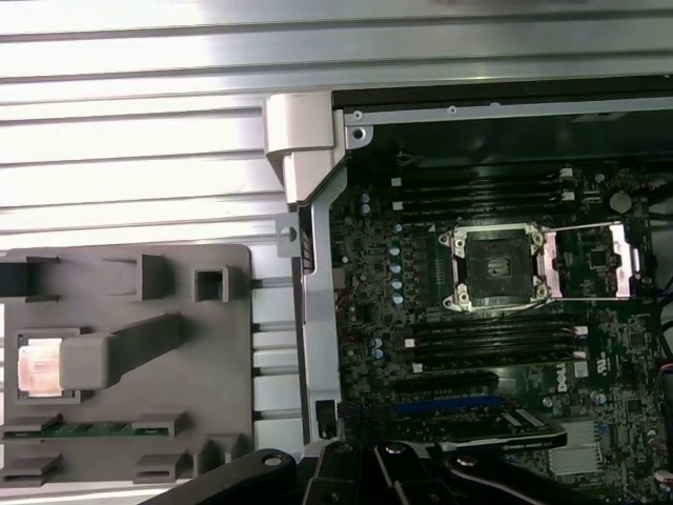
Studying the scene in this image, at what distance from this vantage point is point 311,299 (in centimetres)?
22.1

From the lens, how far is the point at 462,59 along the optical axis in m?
0.391

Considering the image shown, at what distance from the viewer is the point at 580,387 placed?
0.365 m

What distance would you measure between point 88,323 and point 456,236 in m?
0.335

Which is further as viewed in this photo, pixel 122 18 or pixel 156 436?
pixel 122 18

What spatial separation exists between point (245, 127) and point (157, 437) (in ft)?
0.920

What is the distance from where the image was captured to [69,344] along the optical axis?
0.763 ft

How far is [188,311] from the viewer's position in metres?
0.373

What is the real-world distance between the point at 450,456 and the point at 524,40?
1.351ft

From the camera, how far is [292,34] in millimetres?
389

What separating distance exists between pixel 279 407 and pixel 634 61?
0.464 meters

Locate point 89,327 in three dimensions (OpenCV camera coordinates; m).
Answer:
(-0.219, 0.063, 0.370)

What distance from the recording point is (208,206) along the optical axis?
38.1 cm

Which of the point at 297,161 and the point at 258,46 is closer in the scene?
the point at 297,161

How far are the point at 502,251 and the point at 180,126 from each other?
0.311 m

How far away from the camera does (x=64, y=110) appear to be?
382 millimetres

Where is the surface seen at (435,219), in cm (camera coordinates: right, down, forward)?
(8.9, -3.3, 36.5)

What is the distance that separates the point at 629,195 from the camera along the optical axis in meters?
0.371

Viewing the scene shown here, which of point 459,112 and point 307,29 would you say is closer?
point 459,112

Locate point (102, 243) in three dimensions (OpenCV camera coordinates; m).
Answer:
(-0.212, -0.012, 0.378)

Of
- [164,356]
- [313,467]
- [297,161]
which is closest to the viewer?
[313,467]

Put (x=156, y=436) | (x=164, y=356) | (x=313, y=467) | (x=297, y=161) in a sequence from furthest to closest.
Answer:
(x=164, y=356), (x=156, y=436), (x=297, y=161), (x=313, y=467)

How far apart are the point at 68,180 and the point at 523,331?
431mm
